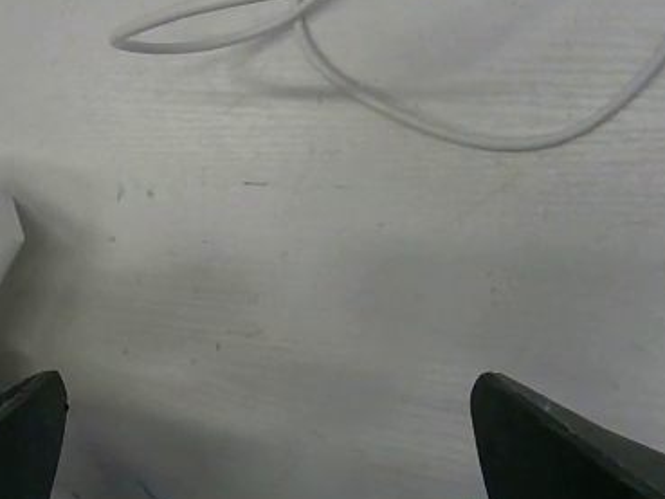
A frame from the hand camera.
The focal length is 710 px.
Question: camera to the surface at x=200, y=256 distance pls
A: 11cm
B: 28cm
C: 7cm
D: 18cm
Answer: B

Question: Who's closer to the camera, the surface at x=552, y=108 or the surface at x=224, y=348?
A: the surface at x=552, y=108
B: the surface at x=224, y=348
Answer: A

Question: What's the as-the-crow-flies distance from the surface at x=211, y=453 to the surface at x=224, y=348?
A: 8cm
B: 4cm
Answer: B

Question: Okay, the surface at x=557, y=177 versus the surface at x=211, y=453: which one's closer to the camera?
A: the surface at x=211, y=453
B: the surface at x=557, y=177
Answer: B

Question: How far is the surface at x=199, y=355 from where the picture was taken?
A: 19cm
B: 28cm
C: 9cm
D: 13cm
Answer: B

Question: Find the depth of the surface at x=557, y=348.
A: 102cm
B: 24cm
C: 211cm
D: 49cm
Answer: B

